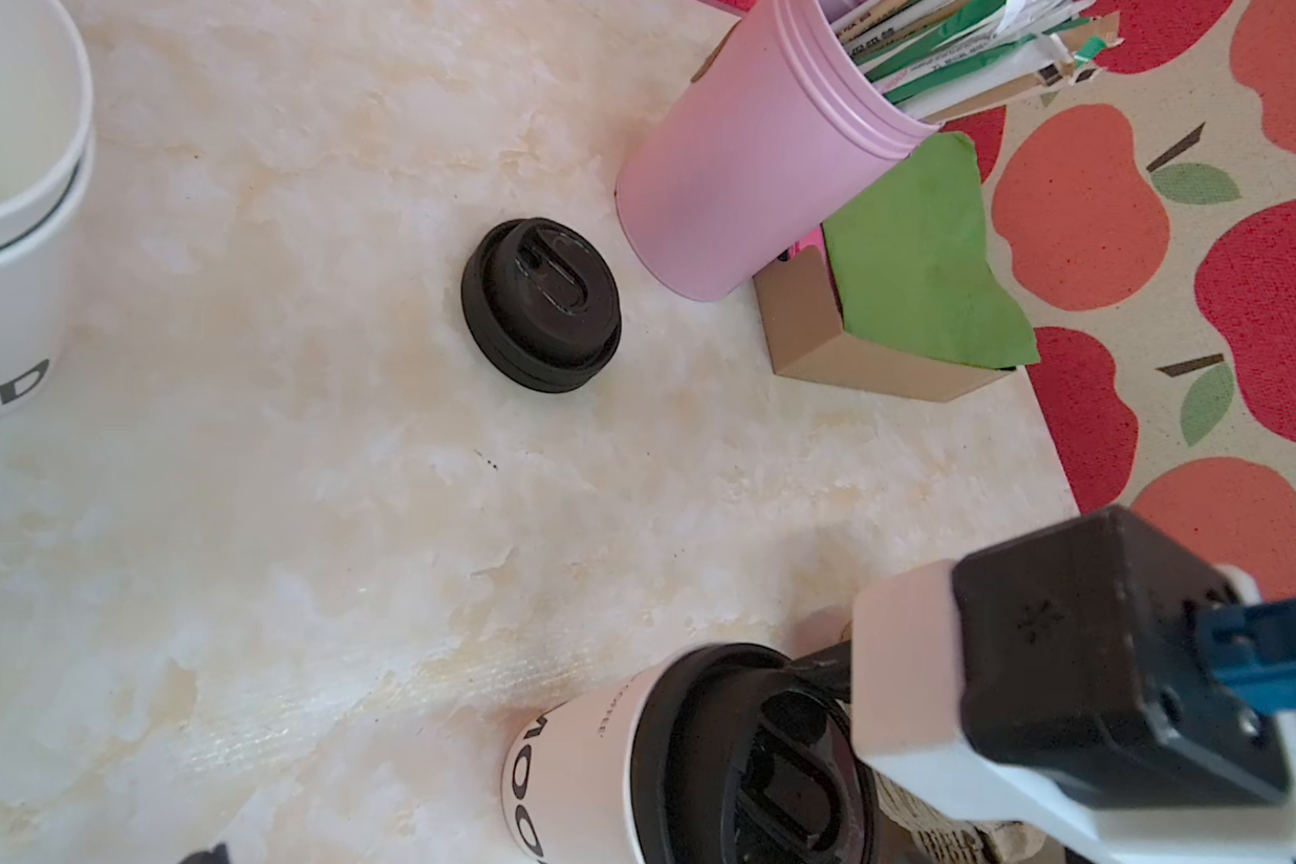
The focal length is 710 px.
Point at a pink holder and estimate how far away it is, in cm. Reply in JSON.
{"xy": [777, 137], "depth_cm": 35.2}
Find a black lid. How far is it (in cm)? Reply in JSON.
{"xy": [540, 299], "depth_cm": 35.2}
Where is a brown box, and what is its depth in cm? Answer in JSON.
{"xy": [813, 351], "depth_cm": 45.4}
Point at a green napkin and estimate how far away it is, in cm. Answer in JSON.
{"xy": [924, 295], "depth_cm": 53.5}
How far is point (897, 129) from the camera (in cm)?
33.7
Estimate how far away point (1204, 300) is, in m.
0.621
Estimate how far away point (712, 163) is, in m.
0.381
